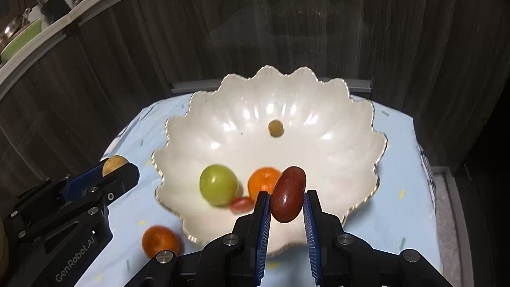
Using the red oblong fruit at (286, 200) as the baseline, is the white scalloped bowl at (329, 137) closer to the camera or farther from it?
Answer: farther
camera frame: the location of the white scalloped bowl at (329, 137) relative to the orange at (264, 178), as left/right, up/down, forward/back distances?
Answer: right by 0.086 meters, up by 0.045 meters, forward by 0.073 meters
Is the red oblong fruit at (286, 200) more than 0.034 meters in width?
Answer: no
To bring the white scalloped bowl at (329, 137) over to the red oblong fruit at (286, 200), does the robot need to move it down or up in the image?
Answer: down
